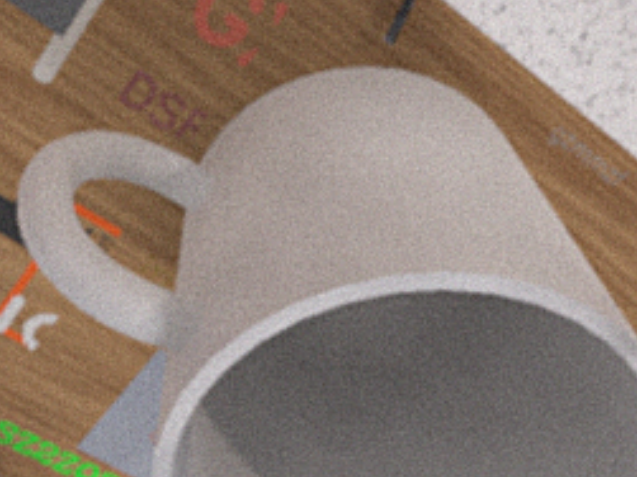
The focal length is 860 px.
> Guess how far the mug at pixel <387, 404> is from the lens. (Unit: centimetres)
23.1 cm
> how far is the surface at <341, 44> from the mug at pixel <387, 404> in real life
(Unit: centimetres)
9.5 cm
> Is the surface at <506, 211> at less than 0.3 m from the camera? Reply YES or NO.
YES
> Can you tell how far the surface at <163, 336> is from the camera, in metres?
0.143 m
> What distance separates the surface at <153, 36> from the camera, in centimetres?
20.0 cm
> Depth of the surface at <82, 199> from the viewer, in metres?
0.219 m
